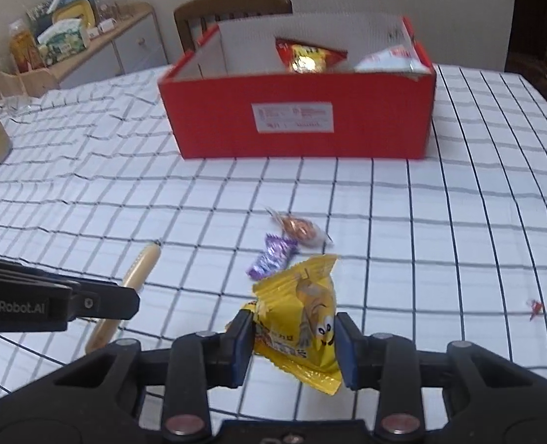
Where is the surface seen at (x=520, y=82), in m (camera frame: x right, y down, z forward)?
(0.414, -0.243, 0.484)

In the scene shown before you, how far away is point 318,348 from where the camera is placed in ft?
0.433

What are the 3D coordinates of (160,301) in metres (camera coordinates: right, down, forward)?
(-0.095, 0.066, 0.292)

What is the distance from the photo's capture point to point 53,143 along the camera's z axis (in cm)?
53.4

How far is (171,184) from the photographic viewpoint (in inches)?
15.64

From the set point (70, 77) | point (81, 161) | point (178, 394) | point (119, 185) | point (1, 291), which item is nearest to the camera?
point (178, 394)

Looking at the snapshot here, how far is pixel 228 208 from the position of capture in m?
0.358

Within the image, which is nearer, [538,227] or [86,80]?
[538,227]

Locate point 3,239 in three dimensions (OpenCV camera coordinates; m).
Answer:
(-0.355, 0.019, 0.385)

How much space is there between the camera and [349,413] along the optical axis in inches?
8.24

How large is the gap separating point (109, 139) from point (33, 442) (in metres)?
0.524

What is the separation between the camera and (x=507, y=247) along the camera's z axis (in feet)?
0.908

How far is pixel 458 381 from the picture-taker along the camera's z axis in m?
0.070

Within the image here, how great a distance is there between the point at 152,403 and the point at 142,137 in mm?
368

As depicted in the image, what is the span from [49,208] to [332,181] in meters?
0.352

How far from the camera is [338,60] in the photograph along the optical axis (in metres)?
0.482

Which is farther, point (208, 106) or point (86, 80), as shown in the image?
point (86, 80)

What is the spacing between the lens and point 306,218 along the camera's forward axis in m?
0.334

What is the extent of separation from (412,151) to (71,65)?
2.822 ft

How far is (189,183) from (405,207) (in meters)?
0.228

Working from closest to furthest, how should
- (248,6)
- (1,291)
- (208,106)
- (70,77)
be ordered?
1. (1,291)
2. (208,106)
3. (70,77)
4. (248,6)

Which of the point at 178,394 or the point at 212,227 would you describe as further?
the point at 212,227

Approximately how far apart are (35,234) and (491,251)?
0.491 m
